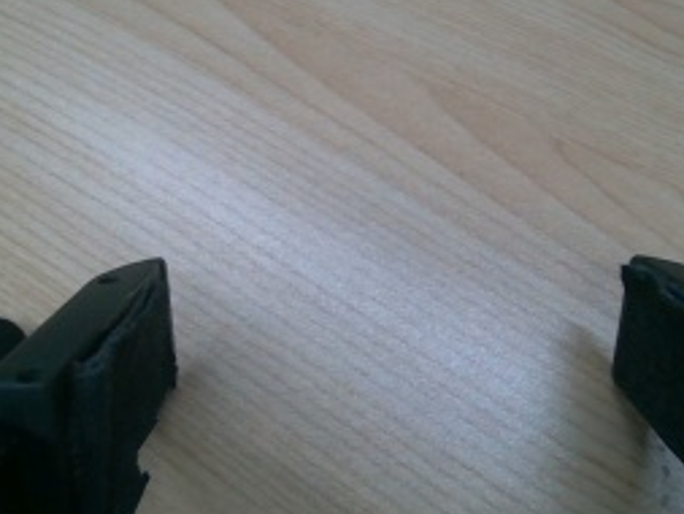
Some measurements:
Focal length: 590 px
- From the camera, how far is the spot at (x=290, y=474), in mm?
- 97 mm
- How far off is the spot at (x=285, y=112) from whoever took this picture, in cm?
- 13.4 cm
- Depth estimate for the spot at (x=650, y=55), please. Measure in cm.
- 14.4 cm
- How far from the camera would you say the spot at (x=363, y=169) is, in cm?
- 12.6 cm
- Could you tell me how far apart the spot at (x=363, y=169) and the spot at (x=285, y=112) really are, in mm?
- 24 mm
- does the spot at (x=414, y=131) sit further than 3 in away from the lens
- Yes
